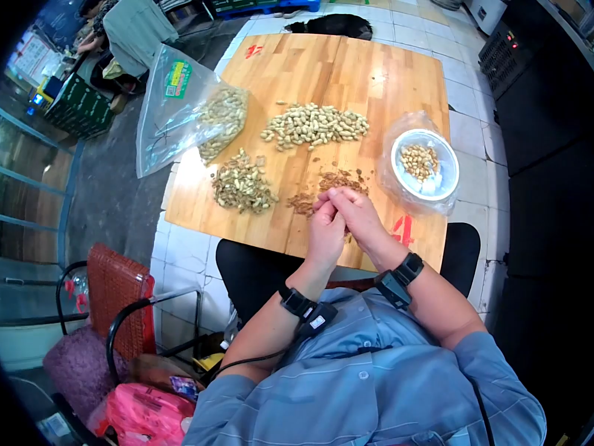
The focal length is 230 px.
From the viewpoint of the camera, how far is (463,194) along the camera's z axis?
1.048 metres

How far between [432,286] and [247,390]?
332 mm

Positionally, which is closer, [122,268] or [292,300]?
[292,300]

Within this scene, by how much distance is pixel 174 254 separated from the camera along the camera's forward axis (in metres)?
1.267

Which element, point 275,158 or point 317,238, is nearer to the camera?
point 317,238

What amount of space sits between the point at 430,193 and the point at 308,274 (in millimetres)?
350

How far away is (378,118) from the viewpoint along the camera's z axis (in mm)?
563

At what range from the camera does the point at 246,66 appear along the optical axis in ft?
2.192

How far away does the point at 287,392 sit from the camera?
22.7 centimetres

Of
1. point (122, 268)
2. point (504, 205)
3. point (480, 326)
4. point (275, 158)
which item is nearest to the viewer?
point (480, 326)

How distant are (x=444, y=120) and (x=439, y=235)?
1.175 ft

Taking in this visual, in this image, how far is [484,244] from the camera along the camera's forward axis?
0.970 meters

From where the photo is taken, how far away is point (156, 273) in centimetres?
128.4

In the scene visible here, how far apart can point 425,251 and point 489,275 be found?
90.0cm

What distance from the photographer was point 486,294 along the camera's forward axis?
90.9 centimetres

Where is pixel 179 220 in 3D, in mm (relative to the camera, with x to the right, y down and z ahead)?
(-349, -7, 612)

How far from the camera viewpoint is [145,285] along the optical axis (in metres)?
0.744

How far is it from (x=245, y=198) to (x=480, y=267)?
124.5 centimetres

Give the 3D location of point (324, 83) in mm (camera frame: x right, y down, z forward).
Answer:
(76, -432, 607)

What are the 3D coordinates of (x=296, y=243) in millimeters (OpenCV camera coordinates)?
(0, 48, 548)

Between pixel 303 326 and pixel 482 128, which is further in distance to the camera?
pixel 482 128

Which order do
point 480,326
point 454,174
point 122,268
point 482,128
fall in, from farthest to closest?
point 482,128
point 122,268
point 454,174
point 480,326

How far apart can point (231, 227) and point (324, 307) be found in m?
0.336
